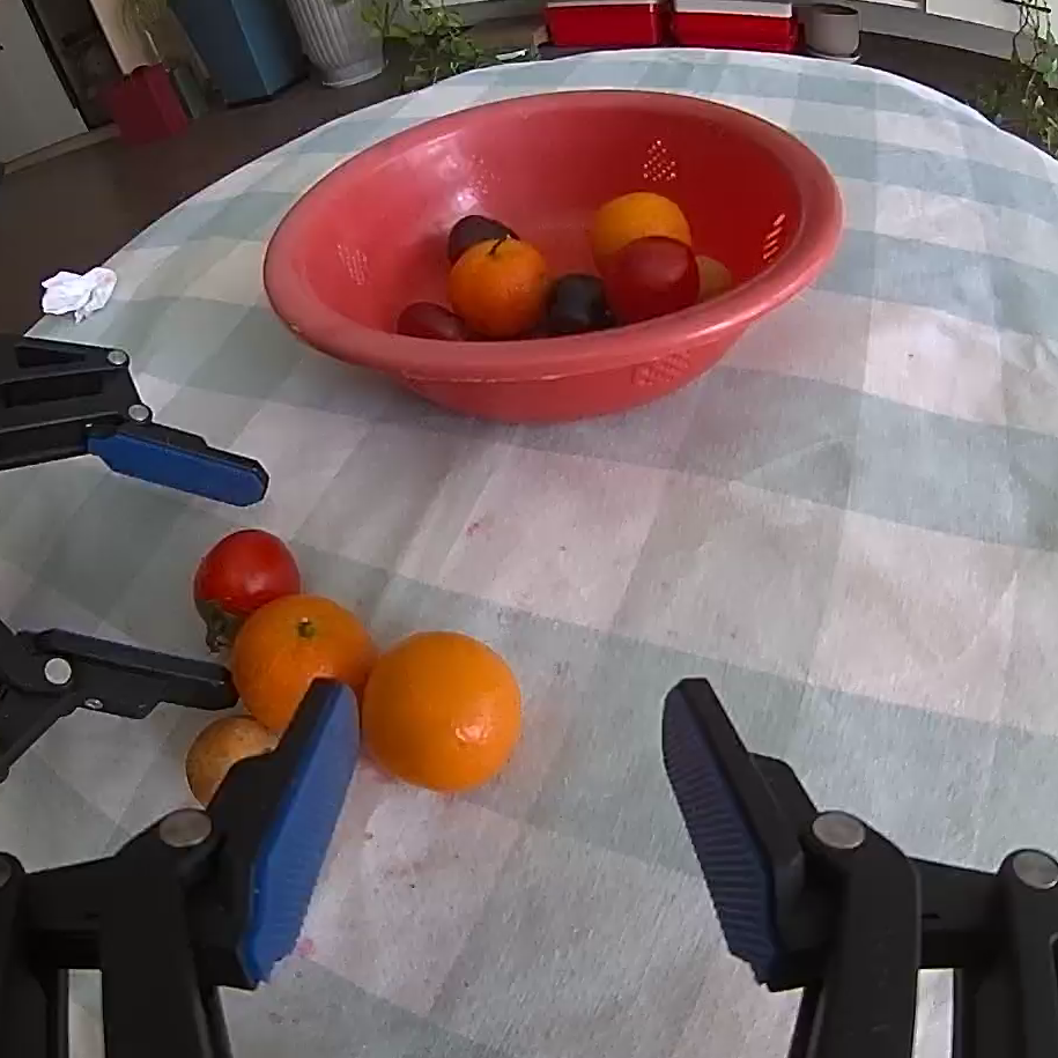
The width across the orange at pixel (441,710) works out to 3.6 centimetres.
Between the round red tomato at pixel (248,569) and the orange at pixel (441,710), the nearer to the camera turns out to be the orange.
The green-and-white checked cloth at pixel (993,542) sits 16.7 centimetres from the camera.
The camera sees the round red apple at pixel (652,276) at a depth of 20.9 centimetres.
